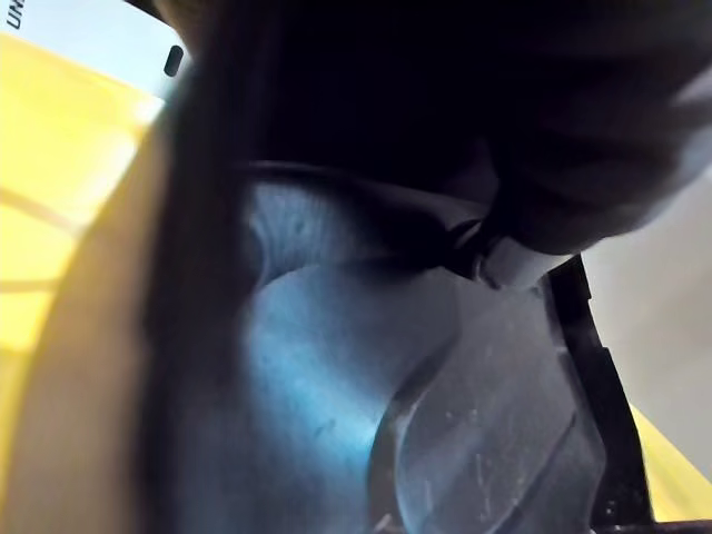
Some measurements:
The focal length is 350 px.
In this picture, how far from the camera is the surface at <105, 372>? Approx. 9.0 centimetres
I'm wondering how far the surface at <638, 478> is from the surface at <507, 473>. Approx. 5.2 centimetres
Who is nearer to the camera, the surface at <638, 478> or the surface at <369, 513>? The surface at <369, 513>
Depth reading at the surface at <475, 505>? Approx. 9.9 centimetres
how much farther is the surface at <633, 434> compared to the surface at <309, 283> Approx. 3.7 centimetres
Please compute the straight-line distance between the surface at <105, 372> and the surface at <309, 283>. Approx. 5.8 centimetres
